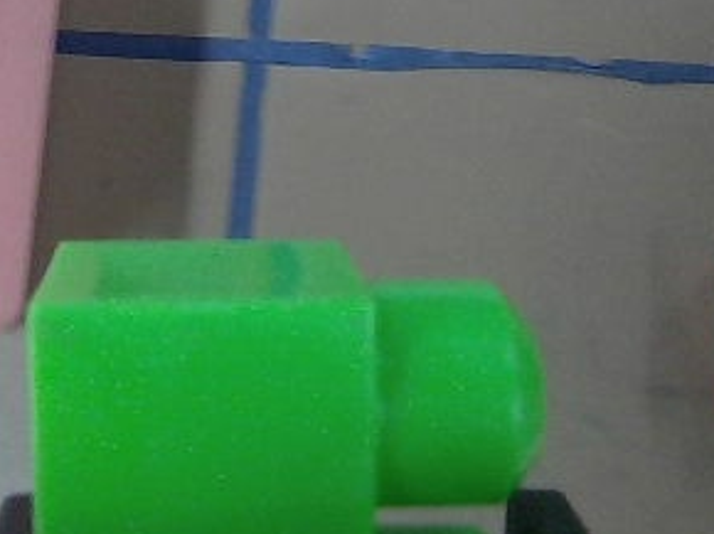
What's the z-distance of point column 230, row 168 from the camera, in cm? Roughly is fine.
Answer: 44 cm
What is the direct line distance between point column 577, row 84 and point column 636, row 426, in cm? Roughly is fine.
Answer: 12 cm
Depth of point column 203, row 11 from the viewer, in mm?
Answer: 440 mm
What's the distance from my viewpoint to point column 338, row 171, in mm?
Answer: 432 mm
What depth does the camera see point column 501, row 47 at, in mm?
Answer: 431 mm
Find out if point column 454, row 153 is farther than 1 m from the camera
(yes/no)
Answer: no
